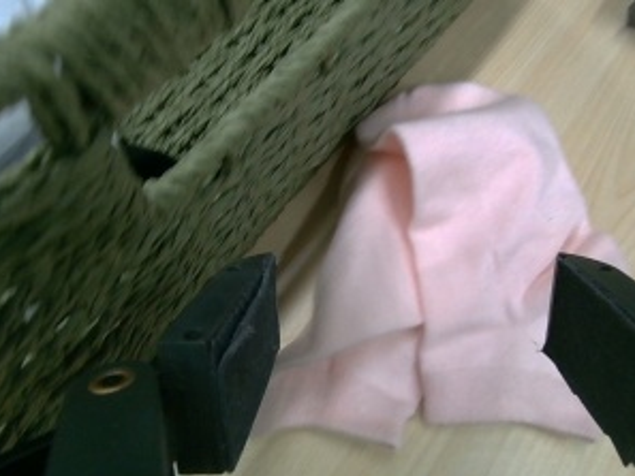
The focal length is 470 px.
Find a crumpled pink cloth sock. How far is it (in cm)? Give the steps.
Pixel: (462, 265)
Edge pixels: (428, 421), (474, 84)
Apparent size = sqrt((474 - 428)**2 + (421 - 84)**2) = 340 px
True size ~ 14.1 cm
Distance = focal length * true size / apparent size = 470 * 14.1 / 340 = 19.5 cm
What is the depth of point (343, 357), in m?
0.166
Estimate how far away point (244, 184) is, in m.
0.127
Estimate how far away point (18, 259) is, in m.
0.071
